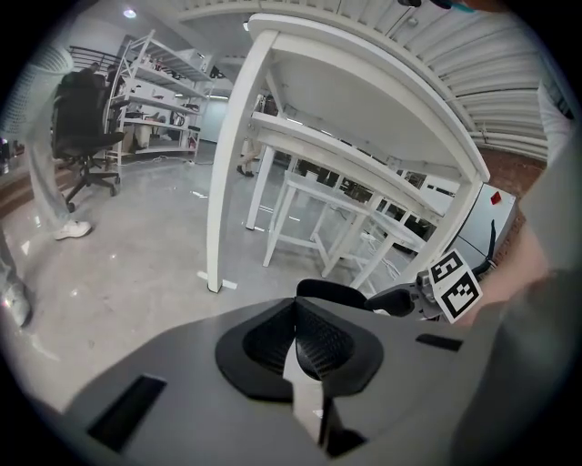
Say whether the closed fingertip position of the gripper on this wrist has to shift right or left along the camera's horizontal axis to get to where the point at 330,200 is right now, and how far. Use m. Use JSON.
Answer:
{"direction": "right", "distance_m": 0.136}

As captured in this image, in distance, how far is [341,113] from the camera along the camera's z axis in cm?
43.0

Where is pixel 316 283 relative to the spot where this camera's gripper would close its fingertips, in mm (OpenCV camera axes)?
(51, 80, 224)

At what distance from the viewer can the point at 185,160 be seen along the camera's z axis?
207.4 centimetres

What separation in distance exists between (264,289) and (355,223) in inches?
19.80

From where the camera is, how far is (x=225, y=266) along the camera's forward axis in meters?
0.58

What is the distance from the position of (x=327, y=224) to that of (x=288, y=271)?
3.255 feet

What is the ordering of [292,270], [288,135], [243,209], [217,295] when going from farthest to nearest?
[243,209]
[292,270]
[217,295]
[288,135]

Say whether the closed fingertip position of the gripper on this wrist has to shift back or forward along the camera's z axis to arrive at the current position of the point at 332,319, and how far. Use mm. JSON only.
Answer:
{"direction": "back", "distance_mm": 33}

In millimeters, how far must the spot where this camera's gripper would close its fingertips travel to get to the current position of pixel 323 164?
376

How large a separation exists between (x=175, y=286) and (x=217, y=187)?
430 millimetres

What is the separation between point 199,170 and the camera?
5.702 ft

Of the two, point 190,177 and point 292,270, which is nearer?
point 292,270

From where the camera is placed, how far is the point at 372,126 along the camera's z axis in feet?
1.37

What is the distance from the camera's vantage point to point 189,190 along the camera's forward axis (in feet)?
3.59

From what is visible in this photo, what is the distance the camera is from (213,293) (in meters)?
0.45

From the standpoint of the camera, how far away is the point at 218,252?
0.36 m

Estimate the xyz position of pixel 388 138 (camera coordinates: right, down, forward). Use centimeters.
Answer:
(40.9, -39.4, 45.0)

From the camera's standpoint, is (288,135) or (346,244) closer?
(288,135)

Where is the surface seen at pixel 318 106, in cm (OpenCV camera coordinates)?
(10.6, -51.3, 44.3)

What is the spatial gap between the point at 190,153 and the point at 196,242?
146.76 inches

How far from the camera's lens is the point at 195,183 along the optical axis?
1.29m

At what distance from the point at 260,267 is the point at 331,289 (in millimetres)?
410

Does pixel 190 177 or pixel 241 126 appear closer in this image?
pixel 241 126

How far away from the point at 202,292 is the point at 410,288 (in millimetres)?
620

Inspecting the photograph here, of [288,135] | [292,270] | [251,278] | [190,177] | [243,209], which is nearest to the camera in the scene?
[288,135]

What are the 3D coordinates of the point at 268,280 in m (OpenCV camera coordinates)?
(-0.110, 0.229, 0.605)
